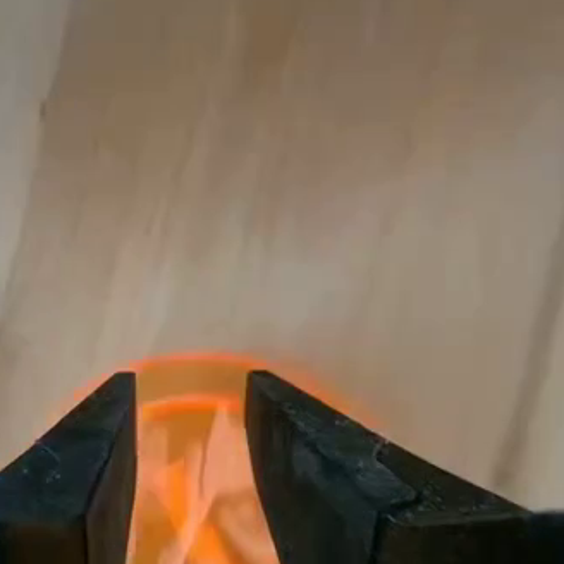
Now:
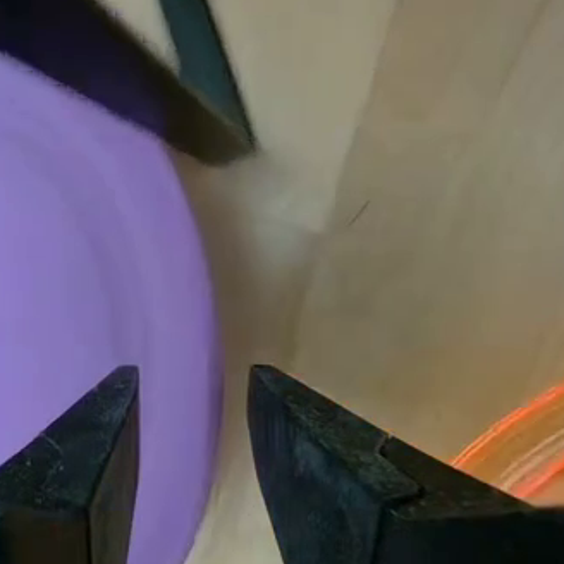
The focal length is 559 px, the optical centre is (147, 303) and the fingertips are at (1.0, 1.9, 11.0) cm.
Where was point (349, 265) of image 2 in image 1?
[17, 345]
